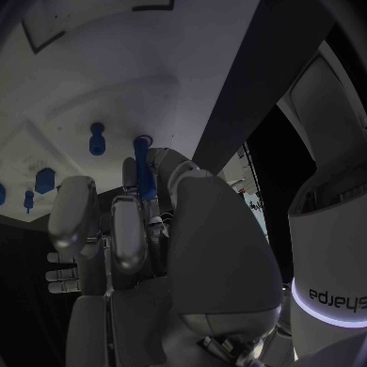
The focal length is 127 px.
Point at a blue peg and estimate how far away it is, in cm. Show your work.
Position in the image: (95, 138)
Edges: (97, 122), (97, 155)
Apparent span = 155 - 122 = 33 px
Real span ≈ 2.4 cm
Depth = focal length · real span / apparent span = 127 · 2.4 / 33 = 9.2 cm
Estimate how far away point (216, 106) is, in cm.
12.6
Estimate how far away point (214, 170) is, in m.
0.331
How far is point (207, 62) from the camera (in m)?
0.077
